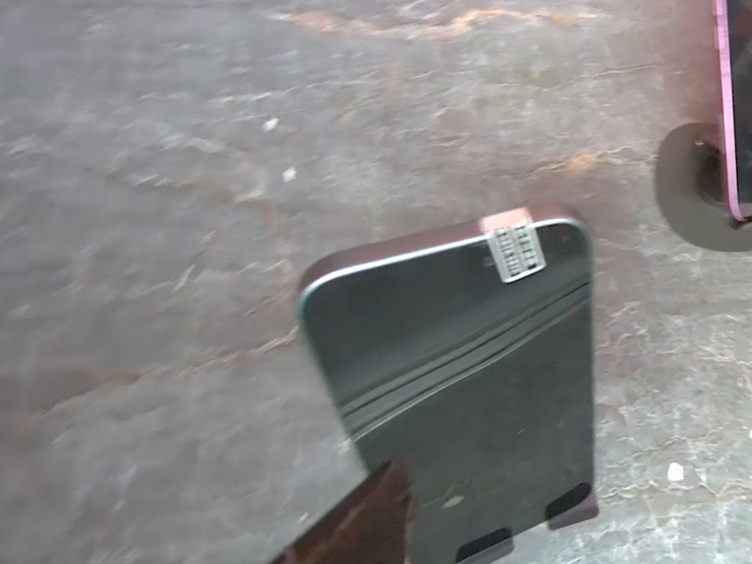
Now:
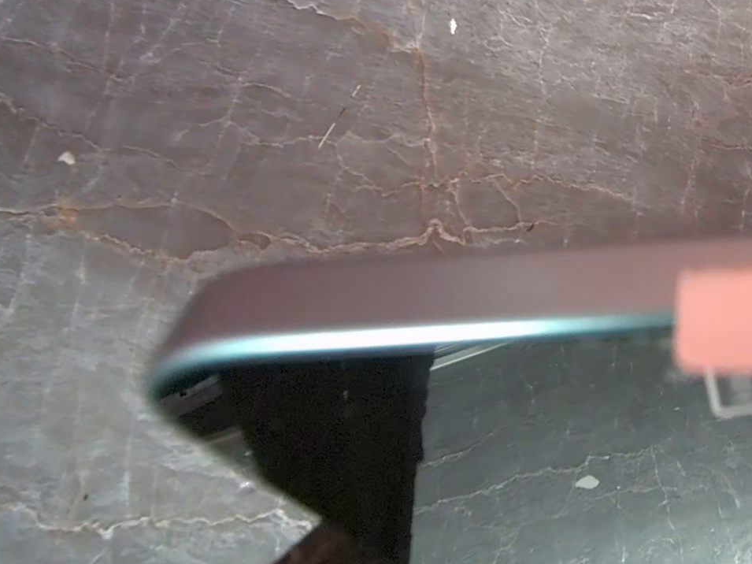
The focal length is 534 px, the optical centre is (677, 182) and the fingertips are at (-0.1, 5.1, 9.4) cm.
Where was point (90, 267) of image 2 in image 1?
out of view
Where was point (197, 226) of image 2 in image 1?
[55, 381]
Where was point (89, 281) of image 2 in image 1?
out of view
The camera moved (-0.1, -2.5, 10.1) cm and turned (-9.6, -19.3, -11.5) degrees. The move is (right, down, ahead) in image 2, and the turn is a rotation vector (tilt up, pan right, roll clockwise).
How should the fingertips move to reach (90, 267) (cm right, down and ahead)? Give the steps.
In image 1: out of view, so can't triangulate
Depth ~ 17.7 cm
Right of the camera ~ -19.6 cm
Down from the camera ~ 2.7 cm
From the fingertips = (right, down, depth) - fingertips = (-19.6, 2.7, 17.7) - (-0.1, 5.1, 9.4) = (-19.5, -2.4, 8.3) cm
Is that point where the fingertips would close? no
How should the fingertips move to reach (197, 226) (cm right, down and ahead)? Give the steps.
In image 1: (55, 381)
Lens distortion: small
Corrected for the turn = (55, 381) rotated by (9.6, 19.3, 11.5) degrees = (366, 171)
Shift in x = 366 - 197 = 169 px
Pixels from centre = 366 - 677 = -311 px
Depth = (focal length * move right - pixels from centre * move ahead) / shift = (534 * (-0.1) - (-311) * 10.1) / 169 = (-53.4 - (-3141.1)) / 169 = 3087.7 / 169 = 18.3 cm
Right of the camera ~ -16.6 cm
Down from the camera ~ 1.4 cm
From the fingertips = (right, down, depth) - fingertips = (-16.6, 1.4, 18.3) - (-0.1, 5.1, 9.4) = (-16.5, -3.7, 8.9) cm
Is that point where the fingertips would close? no
